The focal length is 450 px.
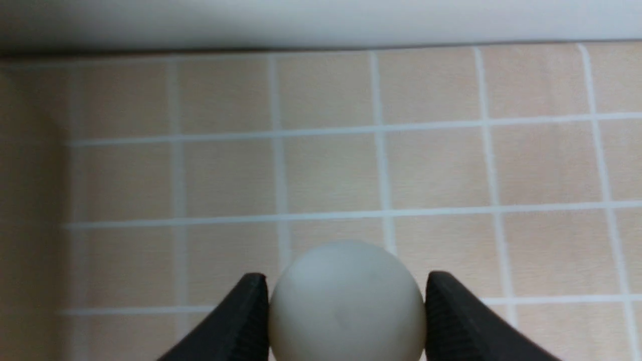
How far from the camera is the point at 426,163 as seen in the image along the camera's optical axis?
20.3 cm

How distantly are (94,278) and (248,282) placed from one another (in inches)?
5.09

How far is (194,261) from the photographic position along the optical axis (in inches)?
7.99

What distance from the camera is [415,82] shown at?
0.208m

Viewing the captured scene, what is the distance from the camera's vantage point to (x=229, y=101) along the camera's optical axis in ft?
0.695

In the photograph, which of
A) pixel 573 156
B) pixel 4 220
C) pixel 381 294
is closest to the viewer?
pixel 381 294

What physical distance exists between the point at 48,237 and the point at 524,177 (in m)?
0.208

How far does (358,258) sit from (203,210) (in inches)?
4.62

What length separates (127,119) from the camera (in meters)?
0.213

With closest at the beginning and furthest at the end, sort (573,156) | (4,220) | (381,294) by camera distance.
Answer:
1. (381,294)
2. (4,220)
3. (573,156)

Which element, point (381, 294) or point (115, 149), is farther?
point (115, 149)

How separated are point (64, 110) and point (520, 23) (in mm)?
211

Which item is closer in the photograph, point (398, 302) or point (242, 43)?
point (398, 302)

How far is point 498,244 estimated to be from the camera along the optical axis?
0.641 ft

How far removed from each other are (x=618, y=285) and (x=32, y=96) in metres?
0.275

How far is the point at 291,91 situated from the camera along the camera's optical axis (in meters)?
0.211

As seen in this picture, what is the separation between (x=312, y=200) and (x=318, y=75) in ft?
0.191

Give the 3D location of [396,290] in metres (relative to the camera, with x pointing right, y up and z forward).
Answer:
(0.015, -0.023, 0.105)

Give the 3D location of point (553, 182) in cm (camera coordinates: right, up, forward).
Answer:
(9.7, 0.3, 19.8)

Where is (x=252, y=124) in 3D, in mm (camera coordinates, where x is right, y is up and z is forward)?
(-36, 30, 210)

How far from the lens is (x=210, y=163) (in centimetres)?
20.8

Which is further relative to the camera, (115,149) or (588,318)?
(115,149)

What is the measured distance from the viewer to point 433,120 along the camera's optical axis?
205 mm
